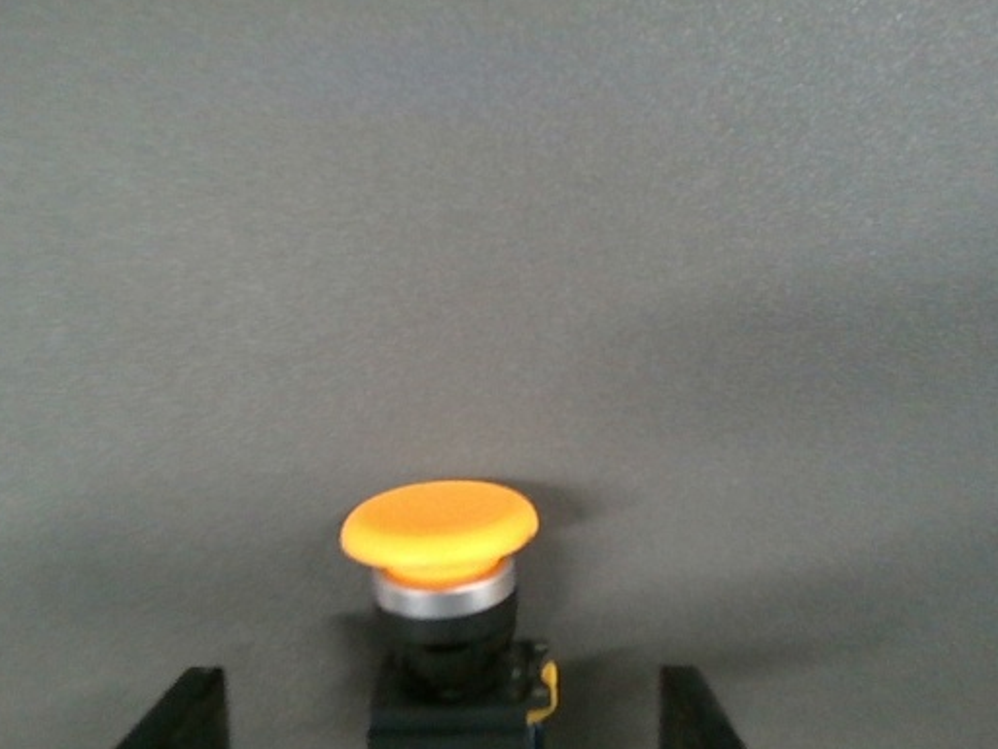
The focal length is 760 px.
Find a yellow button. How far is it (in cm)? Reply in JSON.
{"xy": [436, 534], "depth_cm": 14.7}
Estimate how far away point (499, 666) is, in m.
0.16
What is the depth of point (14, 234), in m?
0.17
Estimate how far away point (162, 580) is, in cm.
18.3
